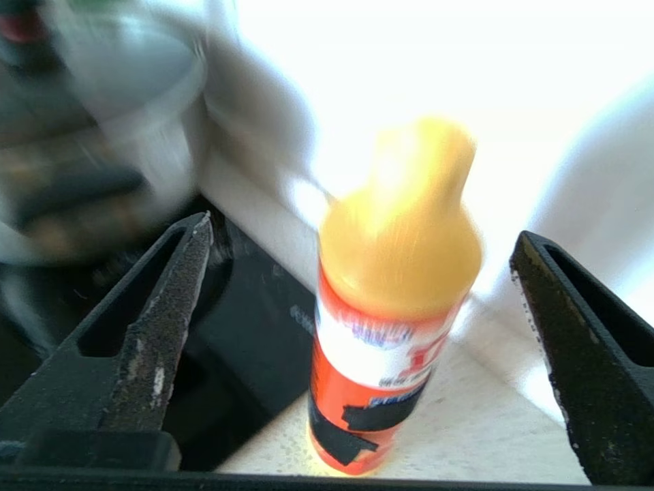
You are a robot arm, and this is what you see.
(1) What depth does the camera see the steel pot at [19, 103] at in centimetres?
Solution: 33.8 centimetres
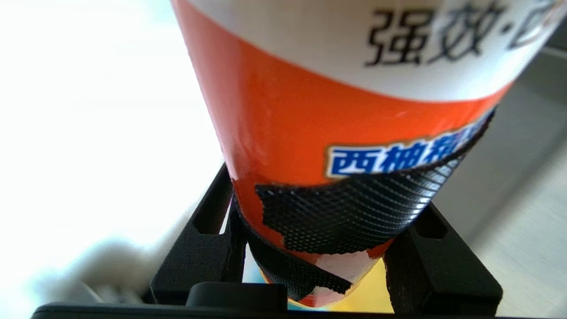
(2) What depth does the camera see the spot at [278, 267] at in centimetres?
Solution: 9.2 centimetres
